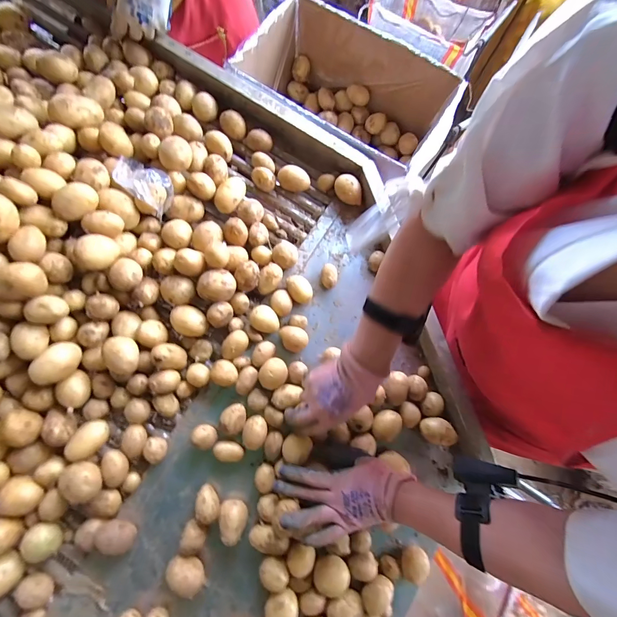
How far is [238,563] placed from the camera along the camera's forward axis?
47.1 centimetres

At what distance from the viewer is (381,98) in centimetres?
76.9

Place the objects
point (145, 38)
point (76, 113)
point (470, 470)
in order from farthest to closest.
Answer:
point (145, 38)
point (76, 113)
point (470, 470)

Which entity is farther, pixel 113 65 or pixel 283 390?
pixel 113 65

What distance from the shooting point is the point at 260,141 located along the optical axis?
604 millimetres

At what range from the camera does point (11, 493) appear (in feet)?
1.408

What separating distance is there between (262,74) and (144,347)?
73.8cm

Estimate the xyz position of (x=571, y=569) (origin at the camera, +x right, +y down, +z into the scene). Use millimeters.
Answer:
(217, 216, 271)

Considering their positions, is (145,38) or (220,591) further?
(145,38)

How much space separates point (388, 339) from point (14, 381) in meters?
0.527

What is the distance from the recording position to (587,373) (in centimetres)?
22.7

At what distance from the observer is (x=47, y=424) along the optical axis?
17.84 inches

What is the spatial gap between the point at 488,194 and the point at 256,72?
0.792 metres

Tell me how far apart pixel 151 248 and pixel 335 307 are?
1.043 ft

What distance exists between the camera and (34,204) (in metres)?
0.465

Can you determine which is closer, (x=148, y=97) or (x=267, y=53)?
(x=148, y=97)

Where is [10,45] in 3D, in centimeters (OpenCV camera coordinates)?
(-54.7, -48.2, 60.2)

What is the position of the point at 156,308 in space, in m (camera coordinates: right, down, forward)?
(-0.252, 0.000, 0.544)

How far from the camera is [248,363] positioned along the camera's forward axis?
523 millimetres

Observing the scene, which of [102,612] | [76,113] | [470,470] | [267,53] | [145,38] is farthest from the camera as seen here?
[267,53]

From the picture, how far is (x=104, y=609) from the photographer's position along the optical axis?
0.445 metres

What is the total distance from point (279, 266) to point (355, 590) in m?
0.492

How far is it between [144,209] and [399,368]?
49.8 cm
